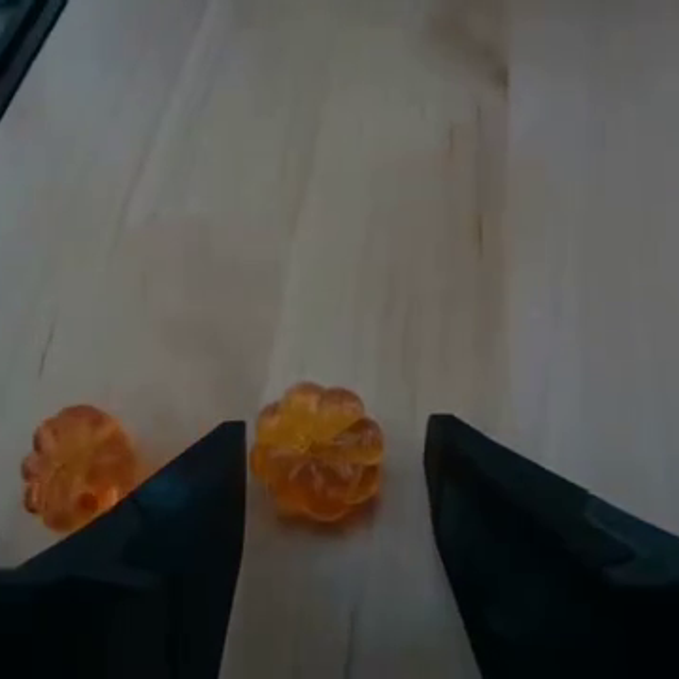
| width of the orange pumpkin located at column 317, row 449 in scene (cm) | 2.1 |
